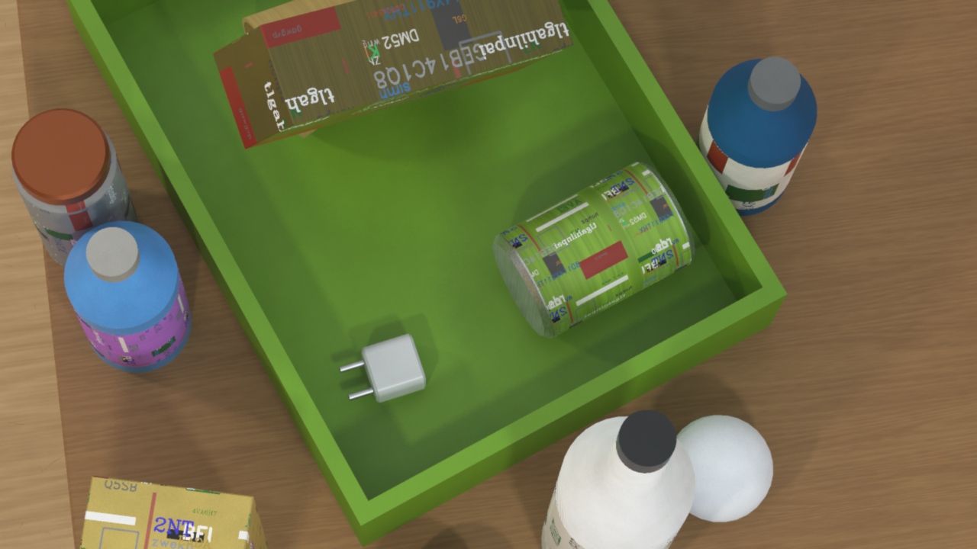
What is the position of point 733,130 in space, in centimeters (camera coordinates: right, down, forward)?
(14.9, -8.8, 150.9)

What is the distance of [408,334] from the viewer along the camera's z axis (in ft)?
5.141

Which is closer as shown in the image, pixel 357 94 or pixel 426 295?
pixel 357 94

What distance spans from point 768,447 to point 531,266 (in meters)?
0.185

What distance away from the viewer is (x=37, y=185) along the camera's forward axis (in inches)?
57.20

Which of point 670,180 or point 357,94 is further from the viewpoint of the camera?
point 670,180

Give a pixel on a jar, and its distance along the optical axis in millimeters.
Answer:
(69, 178), 1455 millimeters

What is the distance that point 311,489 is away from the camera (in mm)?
1563

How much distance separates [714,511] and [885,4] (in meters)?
0.383

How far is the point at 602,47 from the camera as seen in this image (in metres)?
1.605

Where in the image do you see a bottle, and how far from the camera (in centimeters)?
[128,296], 146.2 centimeters

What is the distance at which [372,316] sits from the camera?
5.228ft

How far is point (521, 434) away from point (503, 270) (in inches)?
4.97

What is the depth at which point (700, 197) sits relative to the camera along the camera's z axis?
156.4 centimetres

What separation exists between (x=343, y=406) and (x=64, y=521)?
2.575 ft

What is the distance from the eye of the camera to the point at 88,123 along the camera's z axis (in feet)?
4.806

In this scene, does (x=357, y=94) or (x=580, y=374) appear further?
(x=580, y=374)

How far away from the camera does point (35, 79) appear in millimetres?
1634

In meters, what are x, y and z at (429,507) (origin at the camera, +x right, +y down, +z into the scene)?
(-0.037, 0.146, 1.550)
